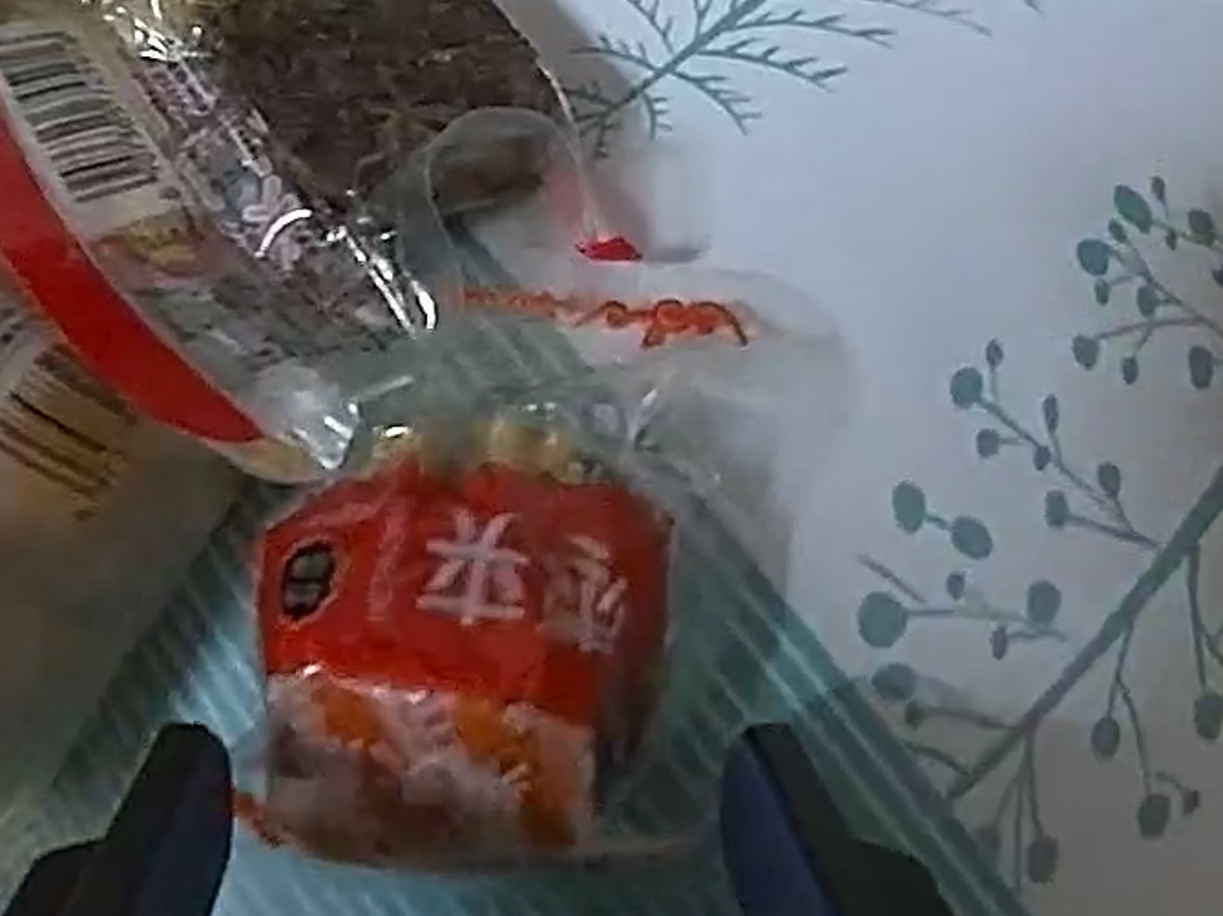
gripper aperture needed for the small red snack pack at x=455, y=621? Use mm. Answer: 42 mm
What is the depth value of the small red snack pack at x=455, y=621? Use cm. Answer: 10.9 cm
